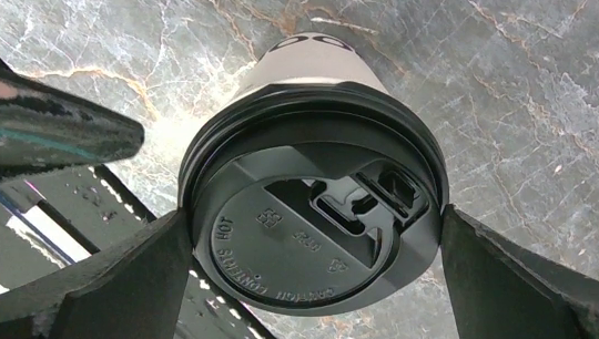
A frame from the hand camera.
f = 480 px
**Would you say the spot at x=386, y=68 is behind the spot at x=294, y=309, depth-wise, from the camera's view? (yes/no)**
Yes.

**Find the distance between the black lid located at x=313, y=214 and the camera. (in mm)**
147mm.

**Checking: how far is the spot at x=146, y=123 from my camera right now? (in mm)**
271mm.

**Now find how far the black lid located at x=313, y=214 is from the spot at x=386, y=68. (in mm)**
132mm.

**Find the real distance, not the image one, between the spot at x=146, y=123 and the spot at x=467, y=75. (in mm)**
178mm.

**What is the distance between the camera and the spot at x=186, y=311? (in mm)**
344mm.

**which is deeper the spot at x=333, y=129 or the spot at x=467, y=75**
The spot at x=467, y=75.

